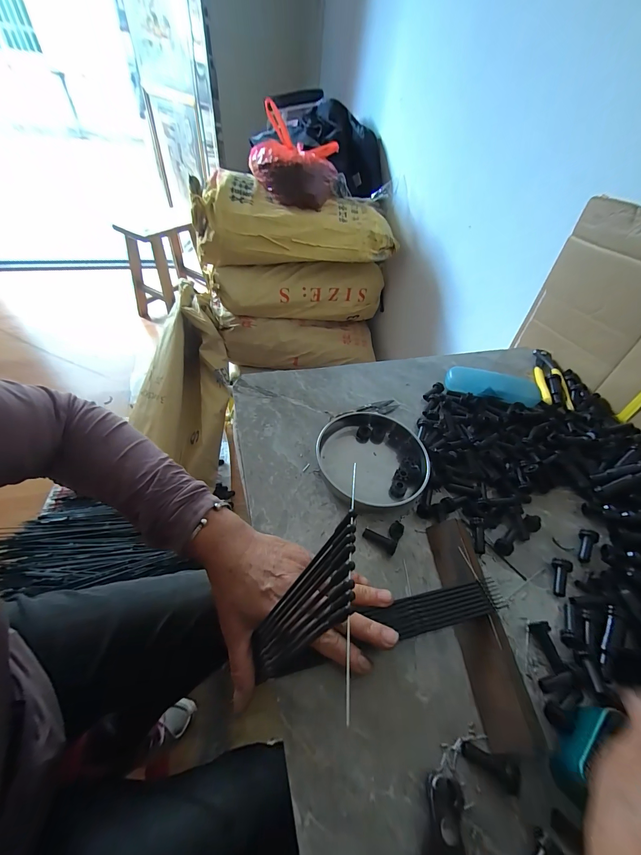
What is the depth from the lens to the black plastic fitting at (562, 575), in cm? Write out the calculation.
Edges: (562, 558), (559, 597)
True span across the view: about 4.2 cm
Span in pixels = sqrt((562 - 559)^2 + (597 - 558)^2) = 39 px
Focal length: about 310 px
Depth = focal length * true span / span in pixels = 310 * 4.2 / 39 = 33.4 cm
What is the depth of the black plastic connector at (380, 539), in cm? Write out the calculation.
Edges: (364, 530), (395, 551)
True span across the view: about 4.2 cm
Span in pixels = sqrt((395 - 364)^2 + (551 - 530)^2) = 37 px
Depth = focal length * true span / span in pixels = 310 * 4.2 / 37 = 35.2 cm
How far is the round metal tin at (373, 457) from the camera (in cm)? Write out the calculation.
Edges: (316, 460), (429, 460)
True span across the view: about 14.8 cm
Span in pixels = 429 - 316 = 113 px
Depth = focal length * true span / span in pixels = 310 * 14.8 / 113 = 40.6 cm
